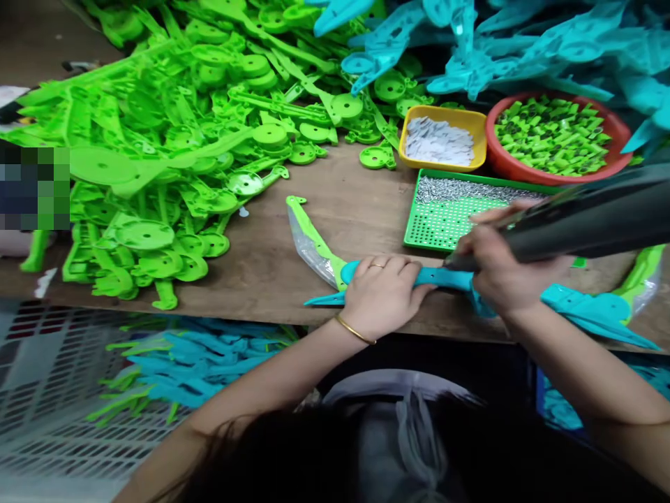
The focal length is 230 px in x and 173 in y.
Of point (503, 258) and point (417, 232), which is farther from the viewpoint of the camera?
point (417, 232)

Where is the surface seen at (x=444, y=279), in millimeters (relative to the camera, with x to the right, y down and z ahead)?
(143, 48, 271)

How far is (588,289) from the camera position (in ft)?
0.84

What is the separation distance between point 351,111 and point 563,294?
441 mm

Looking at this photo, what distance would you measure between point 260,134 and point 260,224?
6.28 inches

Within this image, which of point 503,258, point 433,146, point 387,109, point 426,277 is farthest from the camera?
point 387,109

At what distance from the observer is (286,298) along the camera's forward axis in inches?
12.87

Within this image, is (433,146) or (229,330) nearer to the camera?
(433,146)

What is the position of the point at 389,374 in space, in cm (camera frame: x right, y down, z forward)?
(8.2, 24.4, 33.0)

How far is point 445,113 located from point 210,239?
40.5 centimetres

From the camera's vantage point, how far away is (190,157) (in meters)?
0.29

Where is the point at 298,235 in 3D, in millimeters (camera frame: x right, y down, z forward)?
(-46, -29, 324)

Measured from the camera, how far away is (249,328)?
0.79 metres

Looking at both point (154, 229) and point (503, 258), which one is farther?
point (154, 229)

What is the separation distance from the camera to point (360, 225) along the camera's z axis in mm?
331

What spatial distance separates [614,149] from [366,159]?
0.34 meters

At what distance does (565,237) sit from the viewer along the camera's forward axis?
9.9 centimetres

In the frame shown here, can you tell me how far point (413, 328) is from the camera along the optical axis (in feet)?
0.95

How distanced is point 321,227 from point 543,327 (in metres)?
0.30

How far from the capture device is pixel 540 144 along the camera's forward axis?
26.4cm

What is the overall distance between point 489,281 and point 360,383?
320mm

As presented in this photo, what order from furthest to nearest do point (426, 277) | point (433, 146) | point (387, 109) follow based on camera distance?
point (387, 109) → point (433, 146) → point (426, 277)

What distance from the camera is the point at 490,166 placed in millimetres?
289
